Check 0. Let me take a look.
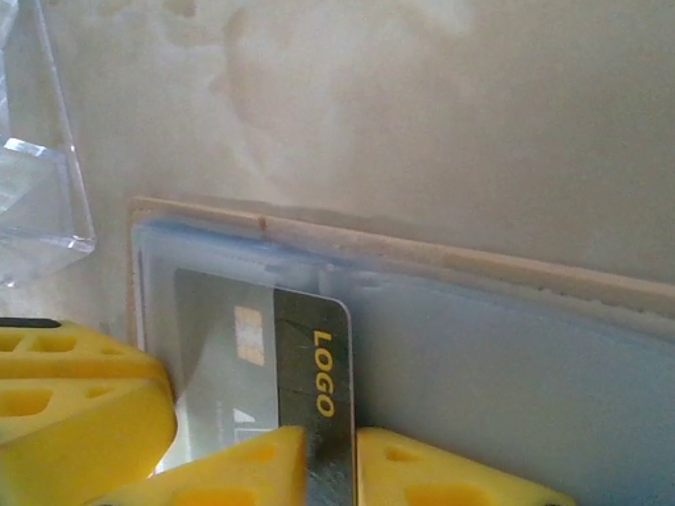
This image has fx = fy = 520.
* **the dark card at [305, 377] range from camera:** 98 mm
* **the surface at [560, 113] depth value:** 66 mm
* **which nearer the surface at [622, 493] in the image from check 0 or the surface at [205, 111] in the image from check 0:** the surface at [622, 493] in the image from check 0
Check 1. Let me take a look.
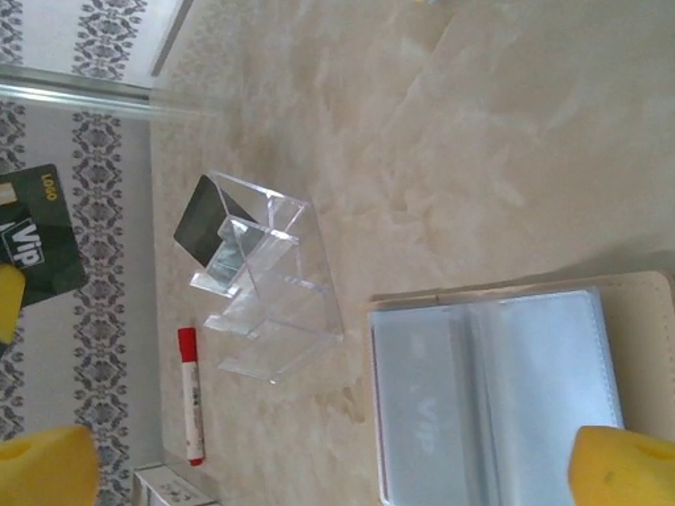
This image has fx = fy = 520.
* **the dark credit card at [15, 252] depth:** 273 mm
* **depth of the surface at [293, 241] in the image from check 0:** 104 mm
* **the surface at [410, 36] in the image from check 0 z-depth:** 79 mm
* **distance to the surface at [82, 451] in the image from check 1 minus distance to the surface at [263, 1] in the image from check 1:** -326 mm
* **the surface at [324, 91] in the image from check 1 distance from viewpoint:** 328 mm
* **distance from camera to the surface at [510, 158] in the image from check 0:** 71 mm
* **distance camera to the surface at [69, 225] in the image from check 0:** 180 mm
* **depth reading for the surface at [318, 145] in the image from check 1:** 334 mm
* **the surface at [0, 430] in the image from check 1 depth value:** 664 mm
